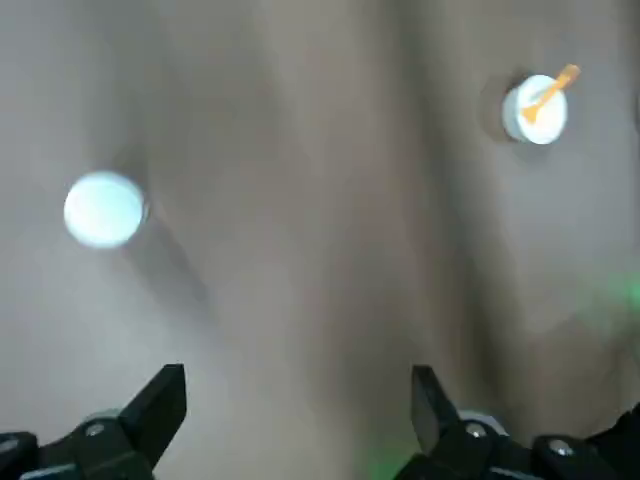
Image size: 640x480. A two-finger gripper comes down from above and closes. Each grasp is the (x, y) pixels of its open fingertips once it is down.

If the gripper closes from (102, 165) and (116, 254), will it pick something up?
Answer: Yes

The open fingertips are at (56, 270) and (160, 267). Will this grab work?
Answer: No

